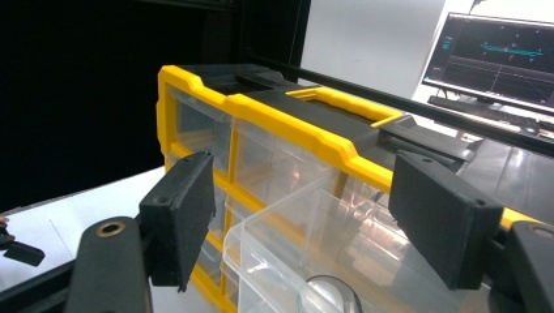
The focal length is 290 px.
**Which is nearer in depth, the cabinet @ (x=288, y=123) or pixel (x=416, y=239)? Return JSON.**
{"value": "pixel (x=416, y=239)"}

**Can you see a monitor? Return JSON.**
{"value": true}

